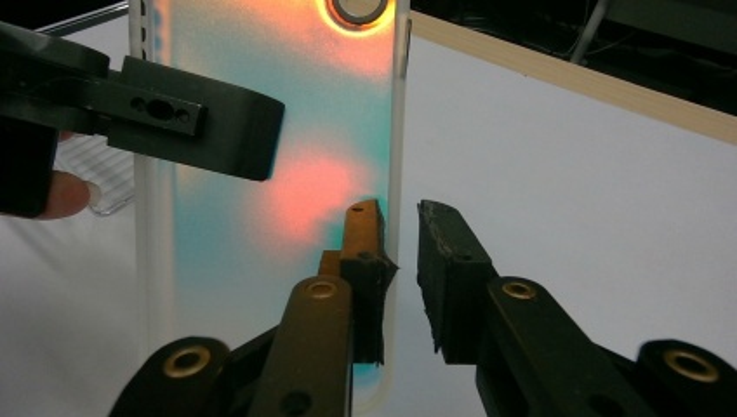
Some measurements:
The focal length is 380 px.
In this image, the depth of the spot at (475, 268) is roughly 2.9 in.
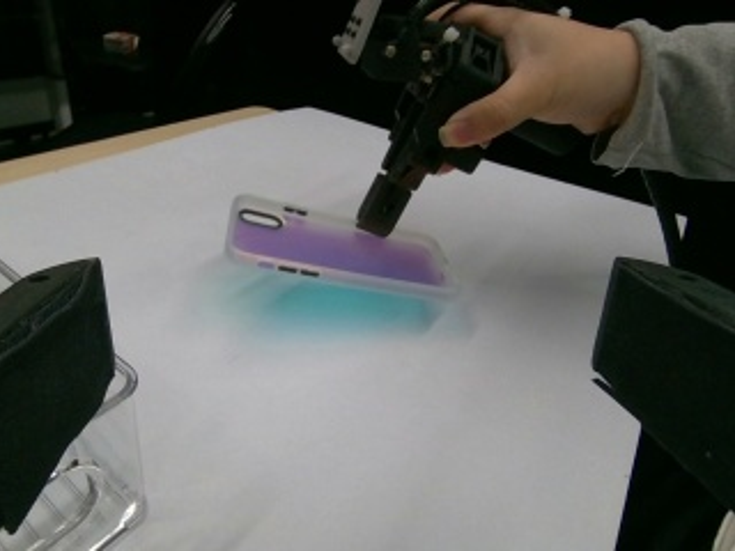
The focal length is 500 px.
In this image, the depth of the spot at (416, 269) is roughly 12.8 in.
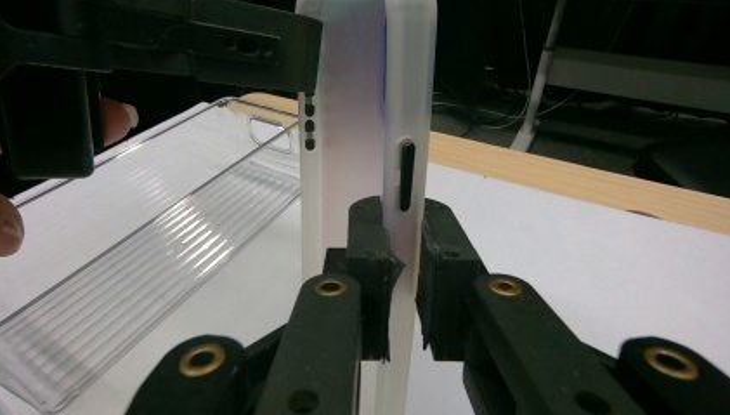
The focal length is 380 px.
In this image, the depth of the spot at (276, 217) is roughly 13.1 in.
